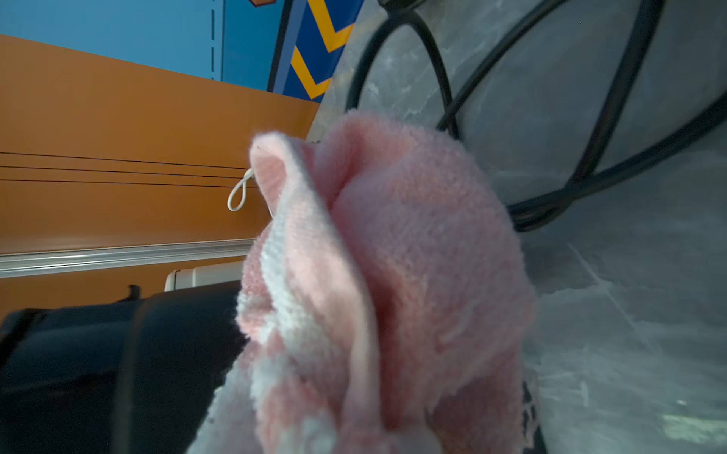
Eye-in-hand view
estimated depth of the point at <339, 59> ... 39.5 cm
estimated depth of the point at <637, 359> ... 11.4 cm
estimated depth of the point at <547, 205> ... 12.5 cm
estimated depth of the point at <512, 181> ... 15.9 cm
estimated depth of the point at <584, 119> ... 12.8 cm
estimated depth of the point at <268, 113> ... 44.9 cm
